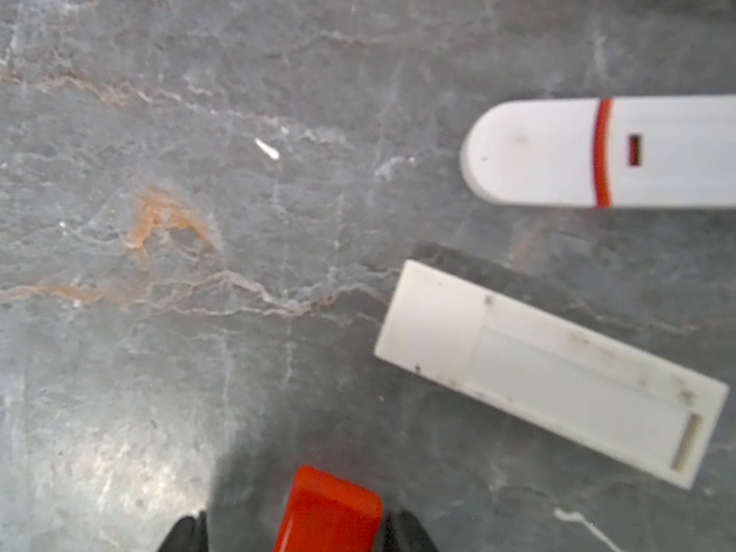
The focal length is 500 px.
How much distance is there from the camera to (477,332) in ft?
0.303

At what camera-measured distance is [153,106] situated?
0.097m

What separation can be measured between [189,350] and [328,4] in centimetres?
7.1

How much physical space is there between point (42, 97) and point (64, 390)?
0.059 metres

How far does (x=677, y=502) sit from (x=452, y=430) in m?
0.041

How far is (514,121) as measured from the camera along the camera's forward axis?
90mm

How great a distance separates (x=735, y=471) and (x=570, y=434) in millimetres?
32

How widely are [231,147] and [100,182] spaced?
29 millimetres

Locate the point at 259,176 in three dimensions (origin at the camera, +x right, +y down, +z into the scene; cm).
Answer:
(-2.2, -1.9, 9.8)

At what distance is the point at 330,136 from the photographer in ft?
0.322

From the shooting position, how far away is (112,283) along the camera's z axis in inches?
3.88

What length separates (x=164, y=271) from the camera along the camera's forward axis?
0.324ft

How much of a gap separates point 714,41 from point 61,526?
0.155 metres

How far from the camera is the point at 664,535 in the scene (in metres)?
0.102

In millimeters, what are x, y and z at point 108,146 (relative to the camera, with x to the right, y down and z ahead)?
(-55, -26, 98)

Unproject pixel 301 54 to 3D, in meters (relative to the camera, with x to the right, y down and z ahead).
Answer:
(-0.014, -0.042, 0.097)

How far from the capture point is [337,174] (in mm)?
98

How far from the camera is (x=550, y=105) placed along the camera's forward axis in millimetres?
91
